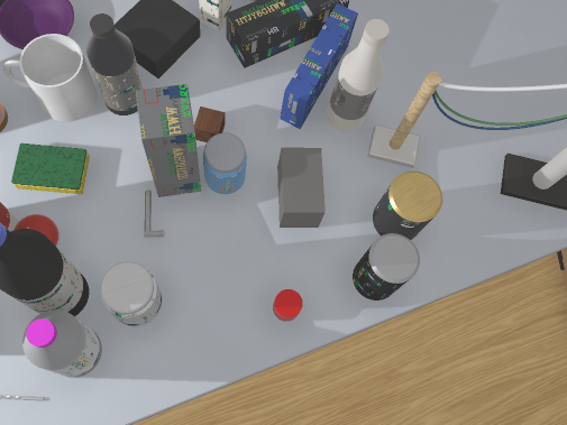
### Do you think point <12, 64> or the bottle at <29, 267> is closer to the camera?
the bottle at <29, 267>

### Could you figure out which of the bowl at <34, 16> and point <42, 269> is farther away?
the bowl at <34, 16>

### Judging by depth only, is point <517, 356> nearer to the viewer than point <424, 214>?
no

### In the actual world, the bowl at <34, 16> is how far from point <274, 326>?
approximately 63.4 cm

### Identify the one closer to the camera: point <221, 396> or point <274, 326>.
point <274, 326>

### depth of the block at <300, 187>
approximately 89.0 cm

